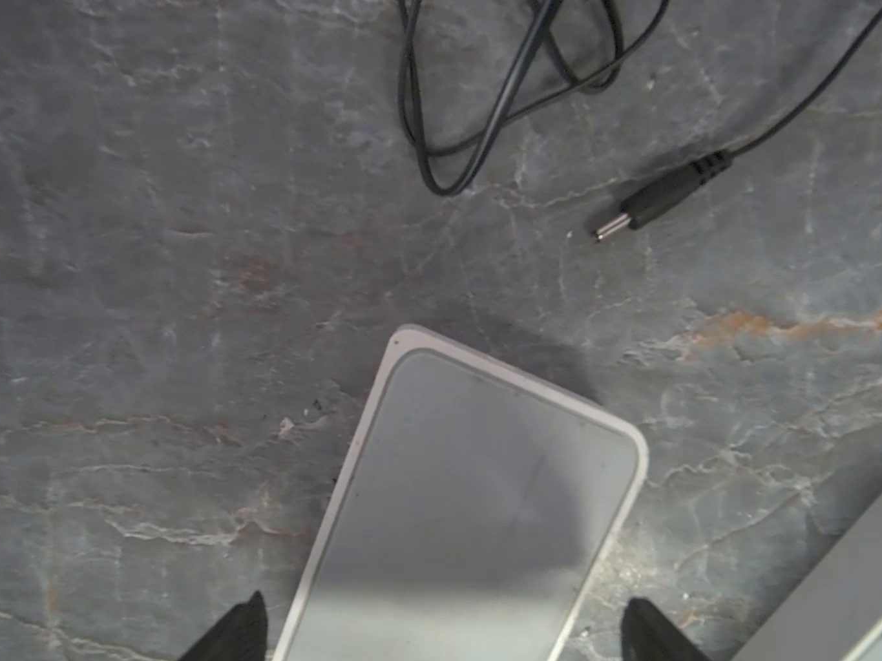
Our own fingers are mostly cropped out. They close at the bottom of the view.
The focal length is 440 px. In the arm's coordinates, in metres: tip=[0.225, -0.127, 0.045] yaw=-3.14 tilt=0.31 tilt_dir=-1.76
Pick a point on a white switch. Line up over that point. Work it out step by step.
White switch: pixel (456, 550)
Where the gripper would land: (424, 581)
Error right in the picture ≈ 0.008 m
Error up in the picture ≈ 0.008 m
Picture right, in the arm's axes = (cos(yaw), sin(yaw)) = (cos(-3.14), sin(-3.14)) = (-1.000, -0.002)
Picture up, in the arm's axes = (-sin(yaw), cos(yaw)) = (0.002, -1.000)
Move = error right × picture right + error up × picture up = 0.008 × (-1.000, -0.002) + 0.008 × (0.002, -1.000) = (-0.008, -0.008) m
New position = tip + move = (0.225, -0.127) + (-0.008, -0.008) = (0.217, -0.135) m
Distance to move = √((-0.008)² + (-0.008)²) = 0.011 m
Already lined up (within 0.02 m)? 0.011 < 0.02, so yes
